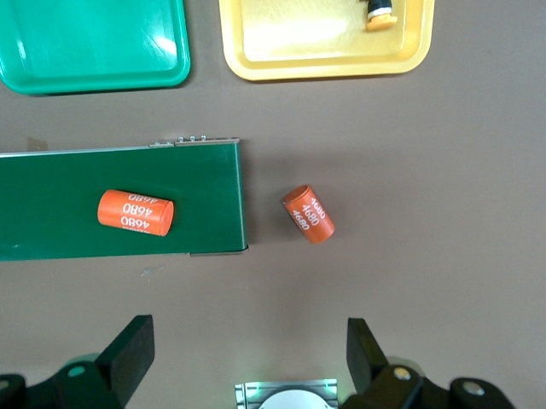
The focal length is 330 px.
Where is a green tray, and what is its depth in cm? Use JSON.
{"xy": [52, 191], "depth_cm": 43.5}
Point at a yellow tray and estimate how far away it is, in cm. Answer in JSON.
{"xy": [275, 38], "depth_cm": 44.0}
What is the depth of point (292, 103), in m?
0.468
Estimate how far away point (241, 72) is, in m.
0.429
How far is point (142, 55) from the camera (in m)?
0.446
